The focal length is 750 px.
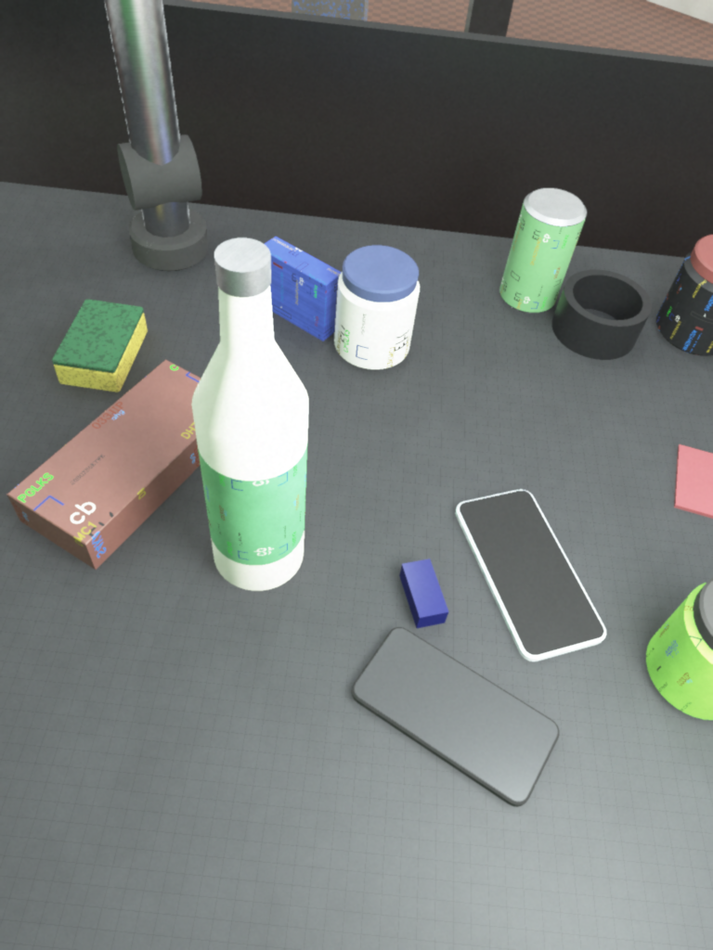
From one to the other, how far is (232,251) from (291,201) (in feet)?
2.74

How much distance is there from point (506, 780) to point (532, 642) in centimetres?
11.2

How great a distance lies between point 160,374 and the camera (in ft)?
2.31

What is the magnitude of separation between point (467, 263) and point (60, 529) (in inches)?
22.41

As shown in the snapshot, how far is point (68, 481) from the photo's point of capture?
623 millimetres

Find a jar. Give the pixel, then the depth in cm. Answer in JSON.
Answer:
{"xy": [376, 306], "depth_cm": 71.7}

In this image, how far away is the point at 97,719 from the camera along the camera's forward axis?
21.46 inches

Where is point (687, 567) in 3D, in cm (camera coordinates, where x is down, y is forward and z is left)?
(8.2, 66.4, -29.2)

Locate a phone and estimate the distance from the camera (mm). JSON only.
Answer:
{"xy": [529, 575], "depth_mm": 637}

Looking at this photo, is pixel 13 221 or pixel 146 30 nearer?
pixel 146 30

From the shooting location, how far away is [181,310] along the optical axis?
0.82m

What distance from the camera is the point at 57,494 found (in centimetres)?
61.4

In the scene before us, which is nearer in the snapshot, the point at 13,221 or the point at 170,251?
the point at 170,251

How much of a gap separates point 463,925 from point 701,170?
1.04 m

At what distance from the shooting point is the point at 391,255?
739 mm

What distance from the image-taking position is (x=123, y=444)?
65.1cm

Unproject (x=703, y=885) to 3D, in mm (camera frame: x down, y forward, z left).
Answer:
(277, 507, -234)

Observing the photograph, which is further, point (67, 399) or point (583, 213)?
point (583, 213)

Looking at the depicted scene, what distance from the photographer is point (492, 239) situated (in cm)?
94.4
